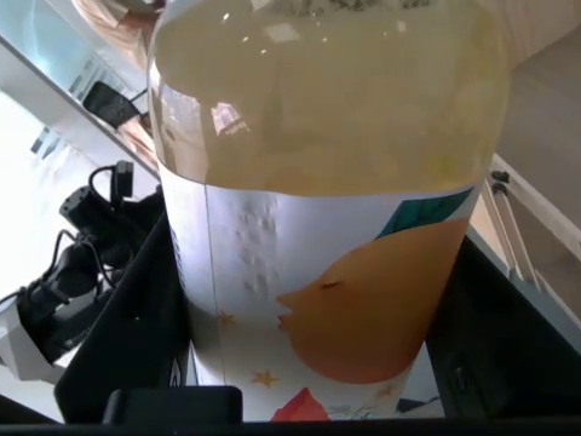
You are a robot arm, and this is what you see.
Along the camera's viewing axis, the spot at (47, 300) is 21.7 inches out.
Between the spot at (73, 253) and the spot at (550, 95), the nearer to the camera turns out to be the spot at (73, 253).
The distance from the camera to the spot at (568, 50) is 27.5 inches.
